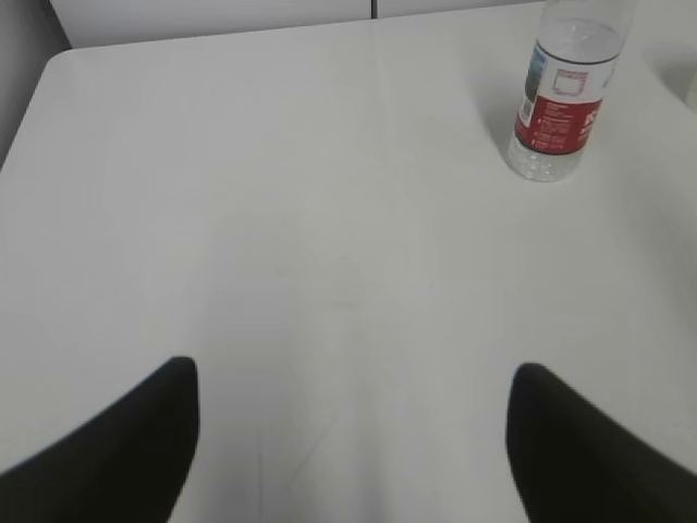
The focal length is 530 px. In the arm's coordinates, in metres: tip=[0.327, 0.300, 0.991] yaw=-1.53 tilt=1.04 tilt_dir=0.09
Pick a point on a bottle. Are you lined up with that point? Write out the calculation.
Bottle: at (565, 93)
Going straight down, the gripper lands: below the image
Offset right in the image ~ 0.147 m
Offset up in the image ~ 0.297 m
Image right, in the arm's axes = (cos(yaw), sin(yaw)) = (cos(-1.53), sin(-1.53)) = (0.041, -0.999)
Image up, in the arm's axes = (-sin(yaw), cos(yaw)) = (0.999, 0.041)
Move = offset right * image right + offset up * image up = 0.147 * (0.041, -0.999) + 0.297 * (0.999, 0.041) = (0.303, -0.135) m
Target = tip + move = (0.327, 0.300) + (0.303, -0.135) = (0.630, 0.165) m
Length of the move = sqrt(0.303**2 + (-0.135)**2) = 0.332 m
Lined up (within 0.02 m)? 0.332 >= 0.02, so no
